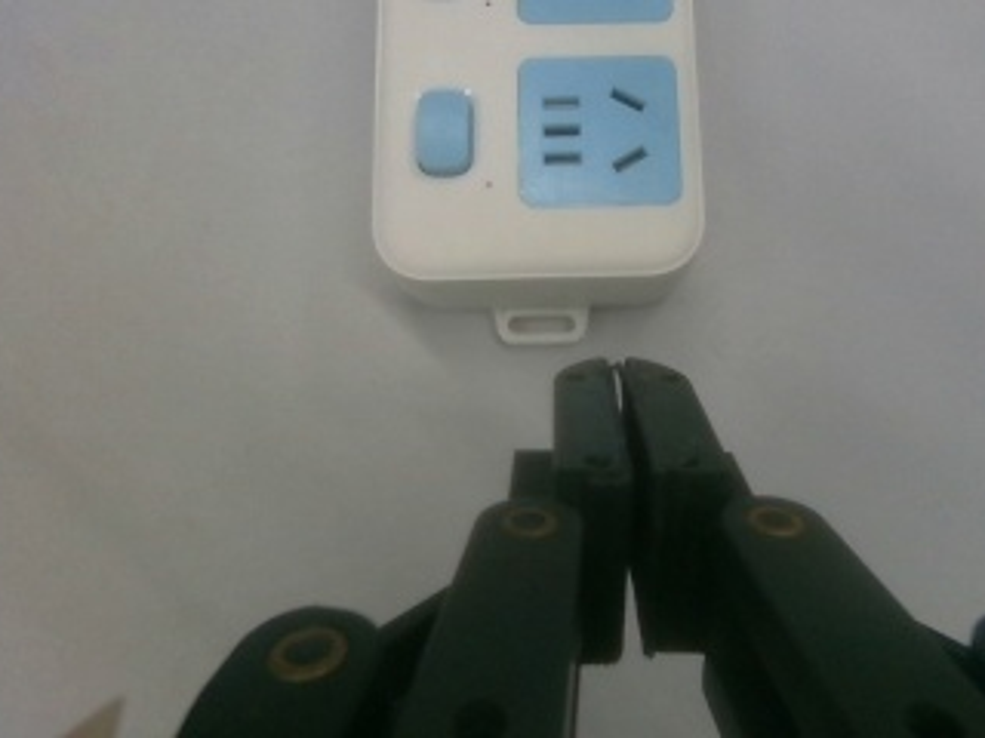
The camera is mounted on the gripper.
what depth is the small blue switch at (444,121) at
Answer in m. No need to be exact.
Maybe 0.14 m.
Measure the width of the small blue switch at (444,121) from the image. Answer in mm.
Maybe 12 mm.
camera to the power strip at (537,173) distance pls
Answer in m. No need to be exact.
0.14 m.
